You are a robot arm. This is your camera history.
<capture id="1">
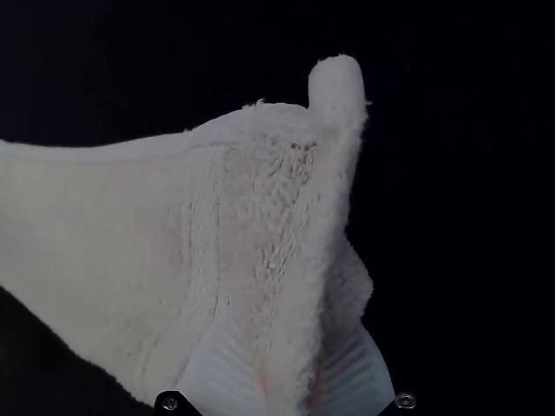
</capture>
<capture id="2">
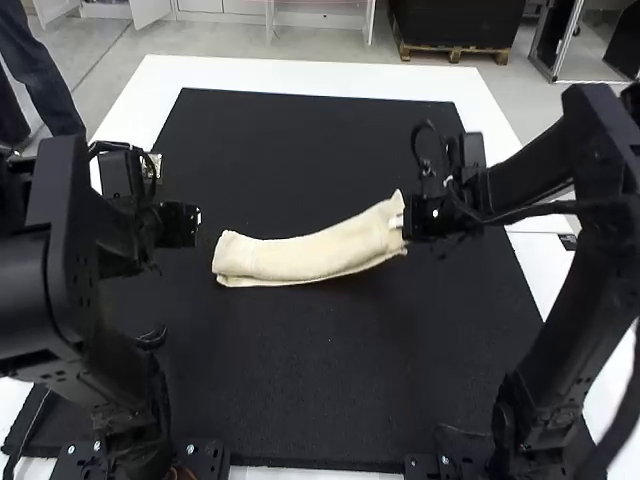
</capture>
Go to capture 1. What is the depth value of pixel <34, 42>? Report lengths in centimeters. 37.3
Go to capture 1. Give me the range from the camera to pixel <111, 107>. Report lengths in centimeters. 28.3
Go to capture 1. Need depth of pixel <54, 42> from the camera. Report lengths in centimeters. 35.2
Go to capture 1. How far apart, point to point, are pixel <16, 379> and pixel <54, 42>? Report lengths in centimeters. 28.3
